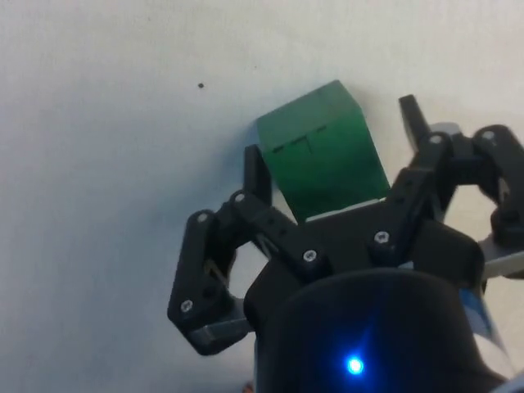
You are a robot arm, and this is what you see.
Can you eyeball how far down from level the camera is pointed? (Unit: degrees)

63

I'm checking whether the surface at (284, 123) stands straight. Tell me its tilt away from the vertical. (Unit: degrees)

1

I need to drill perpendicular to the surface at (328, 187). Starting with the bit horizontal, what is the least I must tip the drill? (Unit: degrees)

89

